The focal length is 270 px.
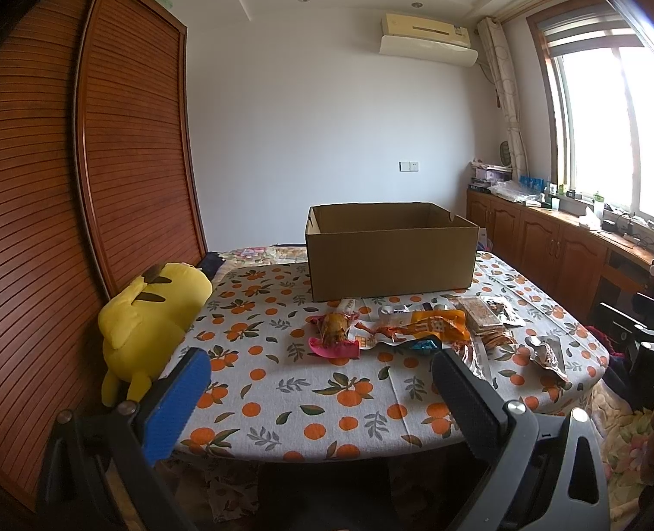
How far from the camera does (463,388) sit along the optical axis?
77mm

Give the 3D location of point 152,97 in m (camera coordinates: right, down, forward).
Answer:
(-0.692, -0.683, 0.727)

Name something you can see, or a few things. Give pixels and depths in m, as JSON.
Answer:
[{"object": "open cardboard box", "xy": [389, 252], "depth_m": 0.418}, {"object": "yellow plush toy", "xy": [152, 317], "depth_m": 0.538}, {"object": "table", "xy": [281, 403], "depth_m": 0.257}]

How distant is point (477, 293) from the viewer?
0.437 m

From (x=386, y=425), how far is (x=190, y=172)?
1.313m

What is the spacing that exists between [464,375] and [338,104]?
2.240 meters

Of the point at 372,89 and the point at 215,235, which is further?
the point at 215,235

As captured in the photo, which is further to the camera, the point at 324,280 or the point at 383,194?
the point at 383,194

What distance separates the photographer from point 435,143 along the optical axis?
200.2cm

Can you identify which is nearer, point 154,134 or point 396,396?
point 396,396

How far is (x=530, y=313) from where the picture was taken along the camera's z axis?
35.6cm

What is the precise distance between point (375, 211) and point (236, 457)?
569 mm

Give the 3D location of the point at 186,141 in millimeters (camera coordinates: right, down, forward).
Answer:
(-682, -613, 1061)

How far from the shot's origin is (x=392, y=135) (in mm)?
1980

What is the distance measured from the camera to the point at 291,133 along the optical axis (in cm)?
195.3

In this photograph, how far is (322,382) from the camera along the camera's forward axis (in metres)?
0.284

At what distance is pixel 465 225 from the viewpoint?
45.5cm

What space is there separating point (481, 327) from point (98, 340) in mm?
878
